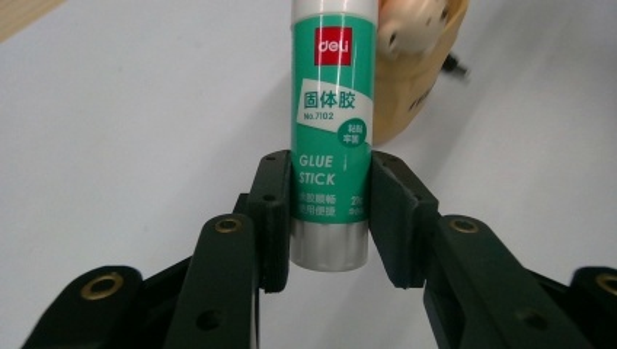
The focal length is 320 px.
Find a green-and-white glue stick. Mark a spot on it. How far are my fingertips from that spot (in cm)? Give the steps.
Where the fingertips would meet: pixel (336, 180), depth ≈ 11.2 cm
Green-and-white glue stick: pixel (335, 23), depth ≈ 7.7 cm
Ahead = object depth − fingertip depth = 7.7 − 11.2 = -3.5 cm
Right of the fingertips ≈ -0.3 cm
Down from the fingertips ≈ -3.9 cm
Distance = √(ahead² + right² + down²) = √((-3.5)² + (-0.3)² + (-3.9)²) = 5.2 cm
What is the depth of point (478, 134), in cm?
21.2
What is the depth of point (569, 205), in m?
0.188
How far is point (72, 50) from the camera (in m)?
0.258
